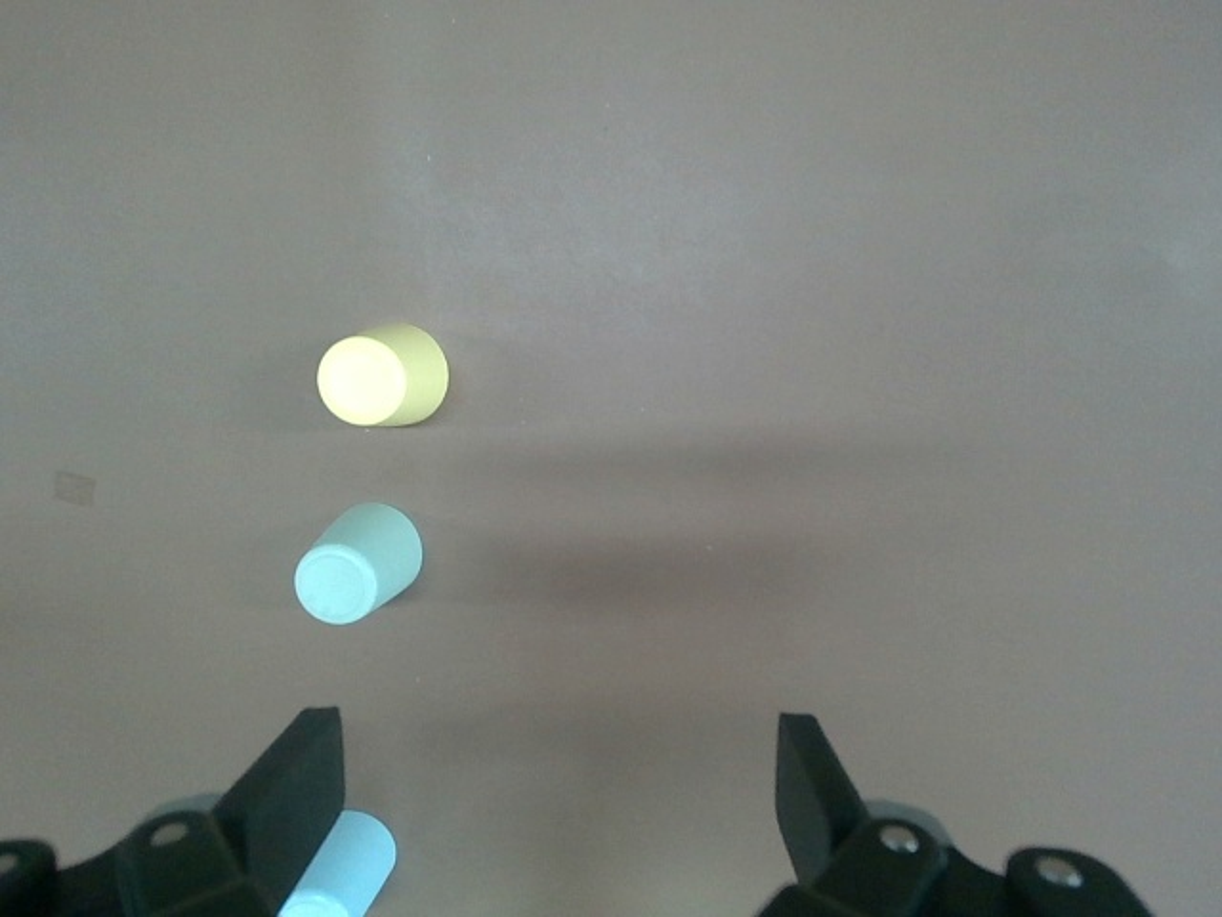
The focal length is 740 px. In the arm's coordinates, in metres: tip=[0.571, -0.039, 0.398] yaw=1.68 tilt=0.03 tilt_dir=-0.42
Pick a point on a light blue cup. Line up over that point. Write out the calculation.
Light blue cup: pixel (367, 558)
Where the gripper would land: (604, 465)
Gap right in the image ~ -0.153 m
Gap up in the image ~ -0.048 m
Image right, in the arm's axes = (cos(yaw), sin(yaw)) = (cos(1.68), sin(1.68)) = (-0.109, 0.994)
Image up, in the arm's axes = (-sin(yaw), cos(yaw)) = (-0.994, -0.109)
Move = gap right * image right + gap up * image up = -0.153 * (-0.109, 0.994) + (-0.048) * (-0.994, -0.109) = (0.064, -0.147) m
Target = tip + move = (0.571, -0.039) + (0.064, -0.147) = (0.635, -0.186) m
Distance to move = sqrt(0.064**2 + (-0.147)**2) = 0.160 m
Already lined up (within 0.02 m)? 0.160 >= 0.02, so no
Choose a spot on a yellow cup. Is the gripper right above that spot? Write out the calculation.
Yellow cup: pixel (384, 377)
Where the gripper would land: (604, 465)
Gap right in the image ~ -0.136 m
Gap up in the image ~ 0.070 m
Image right, in the arm's axes = (cos(yaw), sin(yaw)) = (cos(1.68), sin(1.68)) = (-0.109, 0.994)
Image up, in the arm's axes = (-sin(yaw), cos(yaw)) = (-0.994, -0.109)
Move = gap right * image right + gap up * image up = -0.136 * (-0.109, 0.994) + 0.070 * (-0.994, -0.109) = (-0.055, -0.143) m
Target = tip + move = (0.571, -0.039) + (-0.055, -0.143) = (0.516, -0.182) m
Distance to move = sqrt((-0.055)**2 + (-0.143)**2) = 0.153 m
Lined up (within 0.02 m)? 0.153 >= 0.02, so no
